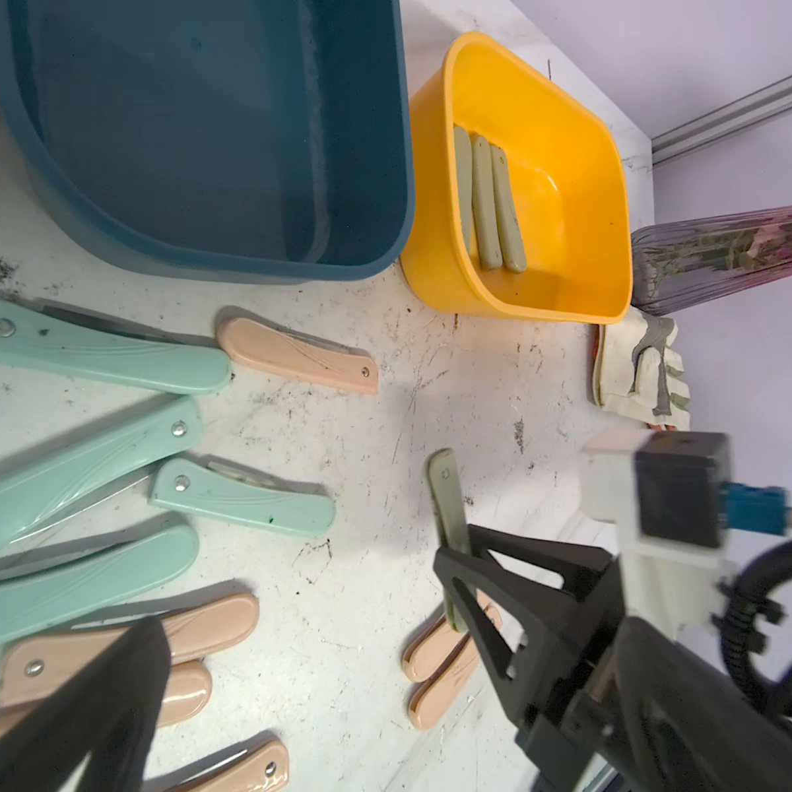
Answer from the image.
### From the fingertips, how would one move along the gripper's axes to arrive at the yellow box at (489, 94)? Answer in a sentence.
Measured from the fingertips in the gripper frame, the yellow box lies 6.7 centimetres right, 12.2 centimetres up and 31.7 centimetres forward.

